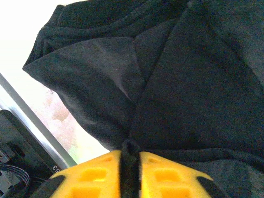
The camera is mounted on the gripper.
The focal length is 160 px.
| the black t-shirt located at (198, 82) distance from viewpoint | 12 cm |
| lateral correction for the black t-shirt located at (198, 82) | right 5 cm |
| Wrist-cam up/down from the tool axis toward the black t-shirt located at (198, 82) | up |
